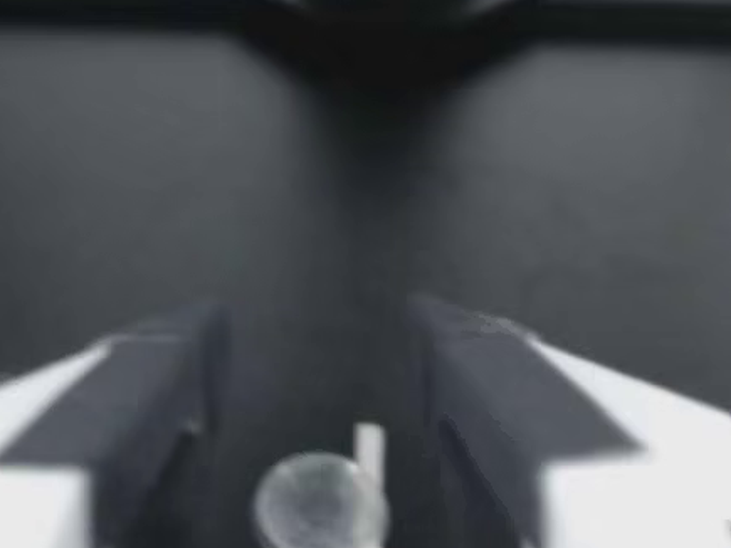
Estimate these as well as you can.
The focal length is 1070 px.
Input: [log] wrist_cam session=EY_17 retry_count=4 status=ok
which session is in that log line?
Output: EY_17
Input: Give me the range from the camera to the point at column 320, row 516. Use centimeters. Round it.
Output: 37 centimetres or so.
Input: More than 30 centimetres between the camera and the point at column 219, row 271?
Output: yes
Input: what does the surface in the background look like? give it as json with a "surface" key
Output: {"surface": "plain, dark grey to black, with a darker shadow down the middle"}
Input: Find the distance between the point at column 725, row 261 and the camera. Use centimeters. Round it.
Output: Approximately 52 centimetres.
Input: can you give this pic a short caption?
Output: gripper over a dark surface, blurry view
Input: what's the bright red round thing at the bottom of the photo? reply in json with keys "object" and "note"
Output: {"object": "a round, pale, see-through-looking thing with a light strip by it", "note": "it's greyish, not bright red"}
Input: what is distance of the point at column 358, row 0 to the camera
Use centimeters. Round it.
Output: Approximately 66 centimetres.
